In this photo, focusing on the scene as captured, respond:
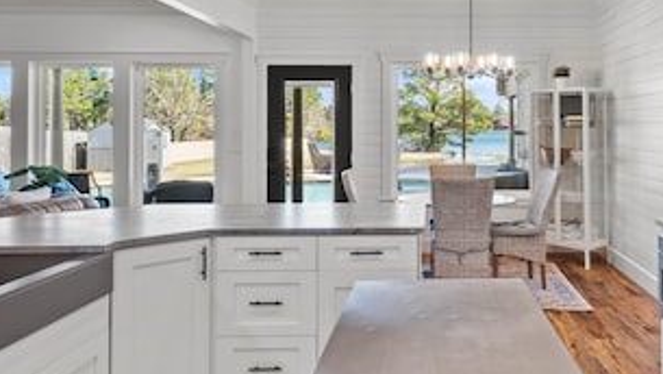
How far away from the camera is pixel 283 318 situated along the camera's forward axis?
3209mm

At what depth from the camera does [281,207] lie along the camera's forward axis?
392 cm

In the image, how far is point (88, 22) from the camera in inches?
299

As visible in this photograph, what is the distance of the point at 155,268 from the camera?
3040 millimetres

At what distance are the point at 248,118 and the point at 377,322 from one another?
6021 millimetres

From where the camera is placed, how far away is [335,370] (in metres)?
1.28

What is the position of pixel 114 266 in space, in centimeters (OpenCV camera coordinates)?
(-85, 31, 291)

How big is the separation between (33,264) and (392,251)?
147cm

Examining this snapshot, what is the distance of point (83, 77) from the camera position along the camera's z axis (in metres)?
7.84

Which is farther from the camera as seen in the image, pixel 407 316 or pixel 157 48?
pixel 157 48

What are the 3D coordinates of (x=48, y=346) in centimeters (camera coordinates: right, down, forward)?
(-91, 52, 244)

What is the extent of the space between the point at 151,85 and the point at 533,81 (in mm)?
4210

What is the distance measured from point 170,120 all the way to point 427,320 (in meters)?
6.63

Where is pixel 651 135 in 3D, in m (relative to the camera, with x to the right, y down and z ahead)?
(2.74, -0.44, 5.39)

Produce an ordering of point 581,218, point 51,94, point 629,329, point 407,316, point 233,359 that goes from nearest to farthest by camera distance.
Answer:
point 407,316, point 233,359, point 629,329, point 581,218, point 51,94

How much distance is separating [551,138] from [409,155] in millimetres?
1607

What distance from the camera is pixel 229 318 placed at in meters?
3.23

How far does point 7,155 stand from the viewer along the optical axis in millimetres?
7895

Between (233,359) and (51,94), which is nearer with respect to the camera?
(233,359)

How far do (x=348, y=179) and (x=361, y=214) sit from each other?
2.69 metres

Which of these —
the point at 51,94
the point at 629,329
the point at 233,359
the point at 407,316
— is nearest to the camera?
the point at 407,316

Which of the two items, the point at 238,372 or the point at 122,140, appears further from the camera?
the point at 122,140

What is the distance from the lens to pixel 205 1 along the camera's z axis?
19.5 feet
